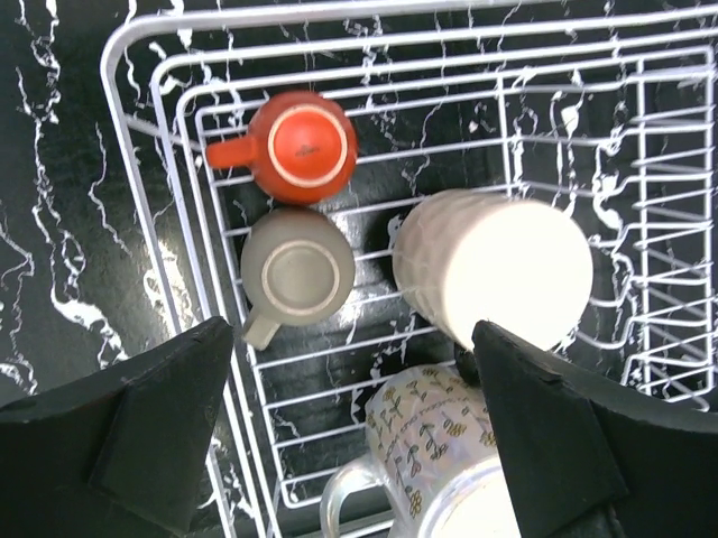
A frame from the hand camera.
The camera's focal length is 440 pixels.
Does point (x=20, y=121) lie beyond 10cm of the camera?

Yep.

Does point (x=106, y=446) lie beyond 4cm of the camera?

Yep.

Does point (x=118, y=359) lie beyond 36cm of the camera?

Nope.

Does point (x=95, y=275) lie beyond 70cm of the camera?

Nope.

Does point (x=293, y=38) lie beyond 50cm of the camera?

Nope.

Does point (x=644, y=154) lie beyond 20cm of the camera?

Yep.

